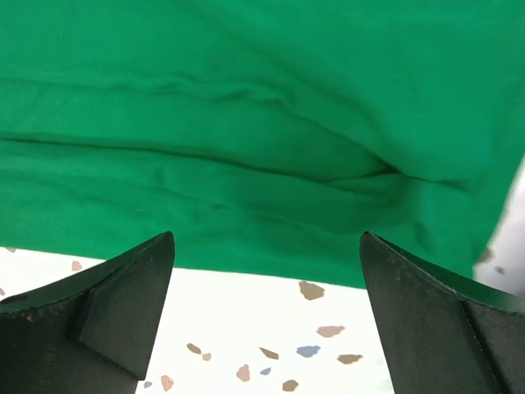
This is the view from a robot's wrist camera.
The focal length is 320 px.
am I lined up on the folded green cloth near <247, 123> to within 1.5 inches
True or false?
True.
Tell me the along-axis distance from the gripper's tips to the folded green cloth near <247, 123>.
The folded green cloth near <247, 123>: 2.8 inches.
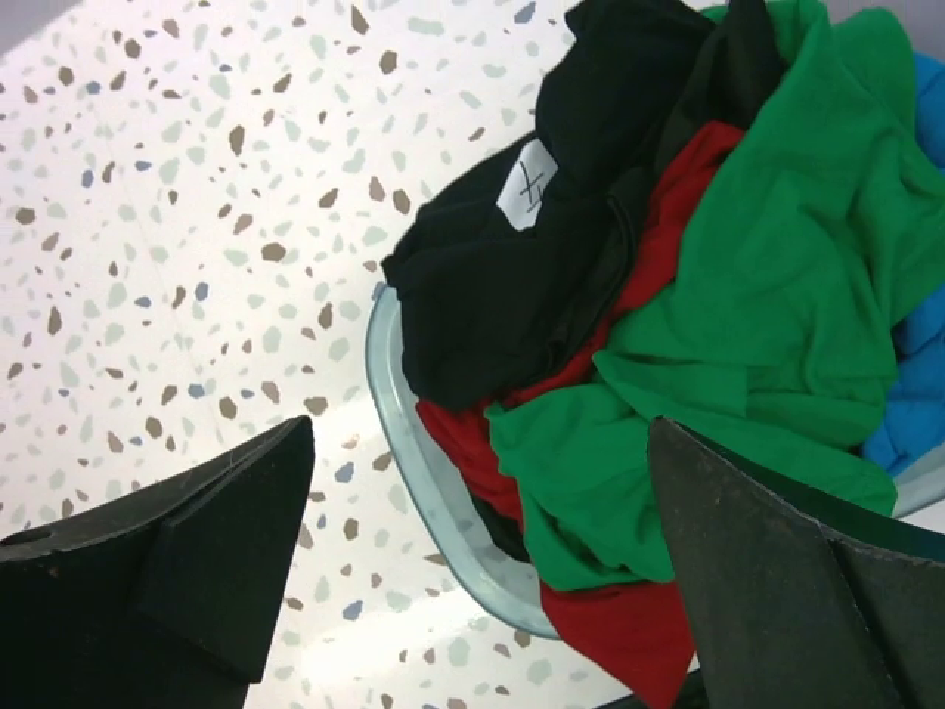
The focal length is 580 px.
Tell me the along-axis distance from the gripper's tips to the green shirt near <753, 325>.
The green shirt: 4.5 inches.
